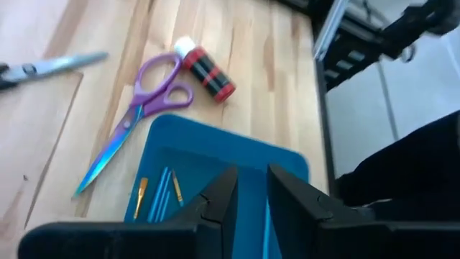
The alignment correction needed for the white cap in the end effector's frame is 0.075 m left and 0.057 m up.
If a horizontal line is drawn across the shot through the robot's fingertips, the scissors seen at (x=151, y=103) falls above it.
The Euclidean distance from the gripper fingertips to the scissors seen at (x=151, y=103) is 0.210 m.
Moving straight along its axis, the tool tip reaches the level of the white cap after 0.235 m.
